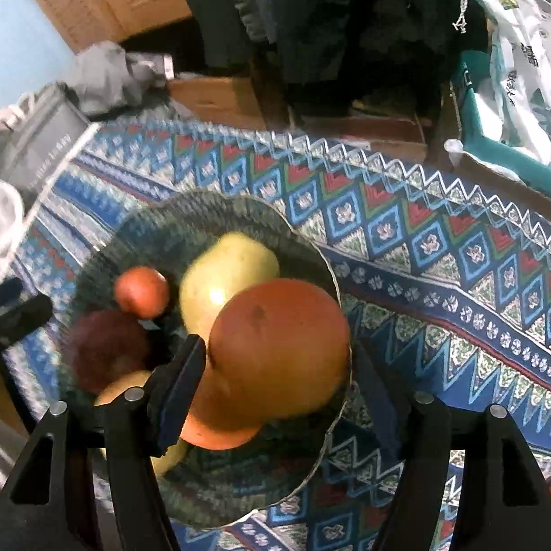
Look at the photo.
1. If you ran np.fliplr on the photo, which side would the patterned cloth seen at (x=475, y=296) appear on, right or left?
left
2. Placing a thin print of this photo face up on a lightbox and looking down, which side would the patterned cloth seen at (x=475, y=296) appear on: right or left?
right
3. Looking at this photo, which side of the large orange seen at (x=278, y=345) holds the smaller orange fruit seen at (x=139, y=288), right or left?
left
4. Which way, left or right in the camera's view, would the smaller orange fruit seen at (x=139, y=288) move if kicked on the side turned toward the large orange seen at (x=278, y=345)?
left
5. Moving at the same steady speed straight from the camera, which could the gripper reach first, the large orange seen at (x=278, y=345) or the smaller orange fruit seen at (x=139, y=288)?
the large orange
